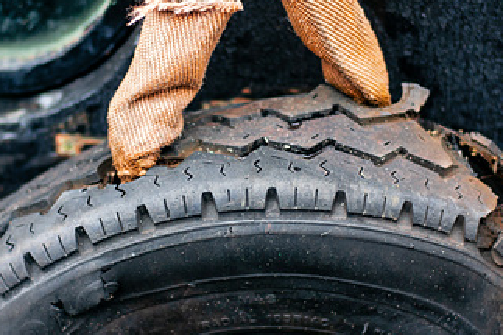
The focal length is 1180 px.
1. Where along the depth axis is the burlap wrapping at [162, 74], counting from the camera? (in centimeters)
Around 91.3 cm
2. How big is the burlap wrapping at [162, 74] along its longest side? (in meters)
Around 0.147 m
